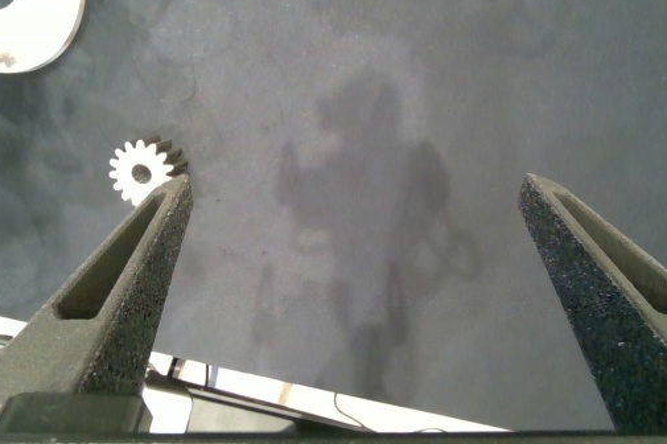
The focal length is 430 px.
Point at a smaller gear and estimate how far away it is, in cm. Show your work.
Position in the image: (147, 163)
Opposite edges: (114, 186), (171, 145)
Size in pixels = √((171 − 114)² + (186 − 145)²) = 70 px
Actual size ≈ 5.2 cm
Depth = focal length × actual size ÷ size in pixels = 430 × 5.2 ÷ 70 = 31.9 cm
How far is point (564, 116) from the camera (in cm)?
31.0
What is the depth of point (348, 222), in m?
0.346
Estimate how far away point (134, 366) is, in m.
0.086
